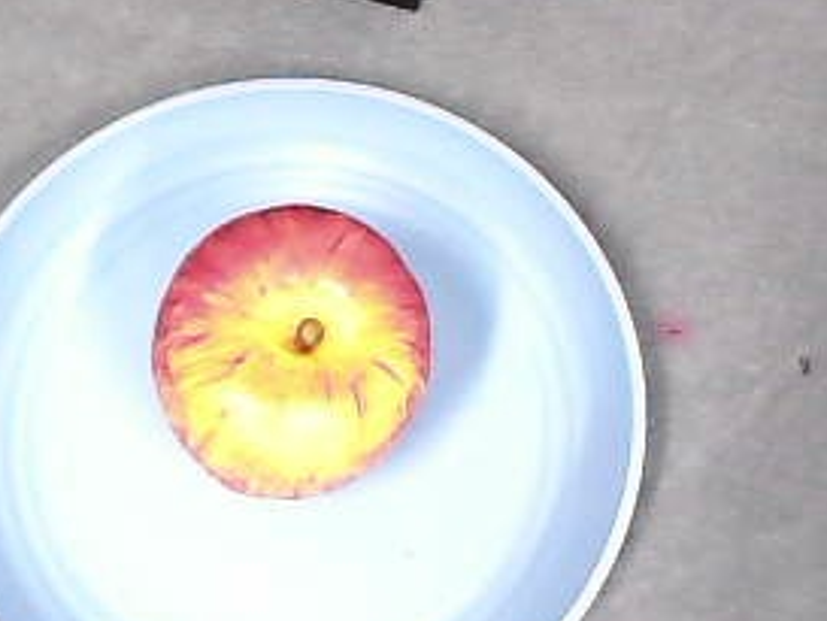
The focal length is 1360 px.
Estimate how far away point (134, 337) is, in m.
0.409
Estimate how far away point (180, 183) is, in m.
0.411
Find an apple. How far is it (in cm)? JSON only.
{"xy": [292, 325], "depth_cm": 33.6}
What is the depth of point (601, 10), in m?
0.423
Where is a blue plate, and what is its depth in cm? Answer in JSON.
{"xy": [198, 619], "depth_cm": 38.8}
